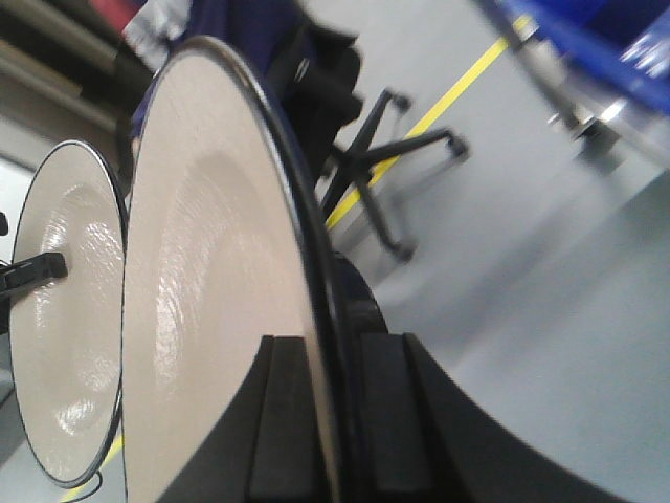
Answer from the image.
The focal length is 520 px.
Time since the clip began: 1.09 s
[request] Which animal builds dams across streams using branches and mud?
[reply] The beaver
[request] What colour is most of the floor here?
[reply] The floor is mostly grey.
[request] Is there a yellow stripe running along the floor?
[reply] Yes, there is.
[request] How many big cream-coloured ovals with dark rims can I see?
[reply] There are two of them.
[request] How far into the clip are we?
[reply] 1.09 s
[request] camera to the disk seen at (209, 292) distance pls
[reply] approx. 19.6 cm
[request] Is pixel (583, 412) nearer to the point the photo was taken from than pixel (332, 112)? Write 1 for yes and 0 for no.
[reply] 1
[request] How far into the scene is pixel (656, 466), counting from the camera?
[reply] approx. 92.5 cm
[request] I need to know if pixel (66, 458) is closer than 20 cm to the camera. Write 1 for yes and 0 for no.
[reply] 0
